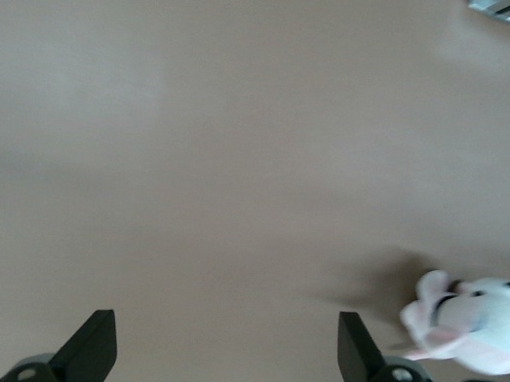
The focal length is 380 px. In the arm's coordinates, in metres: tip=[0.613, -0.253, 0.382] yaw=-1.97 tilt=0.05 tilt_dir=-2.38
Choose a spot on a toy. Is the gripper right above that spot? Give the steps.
Toy: pixel (483, 325)
Going straight down, the gripper lands at: (232, 206)
Offset right in the image ≈ 0.277 m
Offset up in the image ≈ -0.120 m
Image right, in the arm's axes = (cos(yaw), sin(yaw)) = (cos(-1.97), sin(-1.97)) = (-0.389, -0.921)
Image up, in the arm's axes = (-sin(yaw), cos(yaw)) = (0.921, -0.389)
Move = offset right × image right + offset up × image up = 0.277 × (-0.389, -0.921) + (-0.120) × (0.921, -0.389) = (-0.218, -0.208) m
Goal = tip + move = (0.613, -0.253) + (-0.218, -0.208) = (0.395, -0.461) m
Distance to move = √((-0.218)² + (-0.208)²) = 0.301 m
Lined up (within 0.02 m)? 0.301 ≥ 0.02, so no
